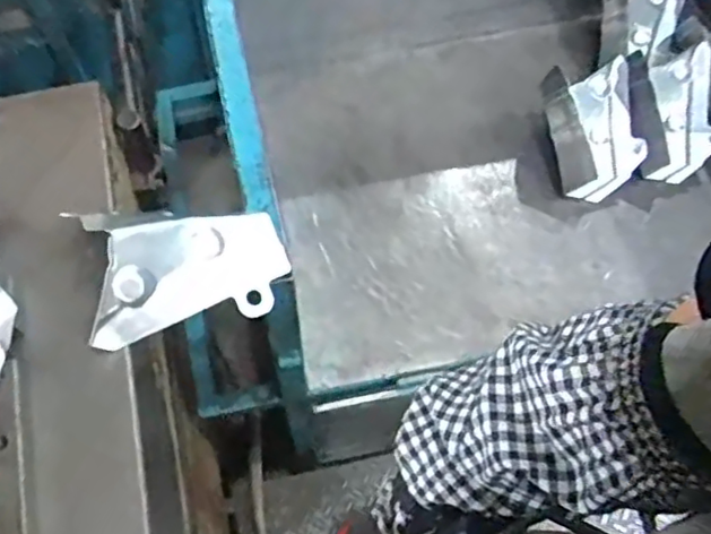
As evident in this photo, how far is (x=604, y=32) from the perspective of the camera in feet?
4.435

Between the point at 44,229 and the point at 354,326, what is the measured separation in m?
0.526

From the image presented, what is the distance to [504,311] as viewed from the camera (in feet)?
3.716

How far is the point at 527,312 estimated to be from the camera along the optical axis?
113.3cm

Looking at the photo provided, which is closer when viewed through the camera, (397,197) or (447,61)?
(397,197)

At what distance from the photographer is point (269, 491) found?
1306 millimetres

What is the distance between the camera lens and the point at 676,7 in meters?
1.327

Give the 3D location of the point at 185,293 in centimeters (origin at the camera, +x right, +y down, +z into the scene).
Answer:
(-16.1, 2.5, 65.8)

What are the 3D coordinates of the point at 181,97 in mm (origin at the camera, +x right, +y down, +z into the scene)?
(-328, -319, 1309)

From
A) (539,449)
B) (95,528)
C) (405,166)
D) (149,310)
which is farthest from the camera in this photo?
(405,166)

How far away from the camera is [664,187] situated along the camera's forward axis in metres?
1.241

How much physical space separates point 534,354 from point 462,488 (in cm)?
10.0

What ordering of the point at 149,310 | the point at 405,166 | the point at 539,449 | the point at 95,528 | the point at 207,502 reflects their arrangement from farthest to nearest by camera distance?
the point at 405,166 > the point at 207,502 > the point at 149,310 > the point at 95,528 > the point at 539,449

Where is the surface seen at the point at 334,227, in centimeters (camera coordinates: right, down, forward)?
(-3.7, -6.6, 119.9)

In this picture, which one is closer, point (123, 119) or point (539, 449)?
point (539, 449)

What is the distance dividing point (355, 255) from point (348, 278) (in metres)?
0.045

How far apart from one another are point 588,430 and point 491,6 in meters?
1.229

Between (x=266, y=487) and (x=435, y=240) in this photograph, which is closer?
(x=435, y=240)

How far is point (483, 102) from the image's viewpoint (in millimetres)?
1369

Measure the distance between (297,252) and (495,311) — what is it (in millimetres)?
333

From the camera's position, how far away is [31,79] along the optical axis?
68.83 inches

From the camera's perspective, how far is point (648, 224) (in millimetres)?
1222

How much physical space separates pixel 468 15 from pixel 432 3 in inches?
3.23
